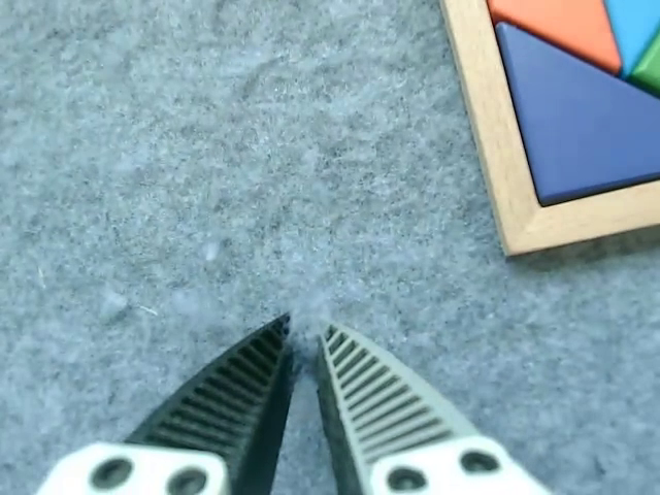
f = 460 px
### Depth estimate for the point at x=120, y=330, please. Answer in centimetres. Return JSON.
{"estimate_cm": 14.2}

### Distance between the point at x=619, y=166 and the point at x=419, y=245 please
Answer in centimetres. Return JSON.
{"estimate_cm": 5.1}

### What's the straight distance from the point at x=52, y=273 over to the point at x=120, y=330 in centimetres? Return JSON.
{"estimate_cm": 3.0}

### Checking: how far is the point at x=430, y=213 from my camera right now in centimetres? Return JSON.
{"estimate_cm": 12.8}

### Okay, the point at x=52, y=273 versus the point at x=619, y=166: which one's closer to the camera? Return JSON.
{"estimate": "point at x=619, y=166"}

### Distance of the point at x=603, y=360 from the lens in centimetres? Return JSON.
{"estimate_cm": 11.9}

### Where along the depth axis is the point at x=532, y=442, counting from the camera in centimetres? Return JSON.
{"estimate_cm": 12.0}

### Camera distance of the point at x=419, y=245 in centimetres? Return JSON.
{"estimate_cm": 12.8}

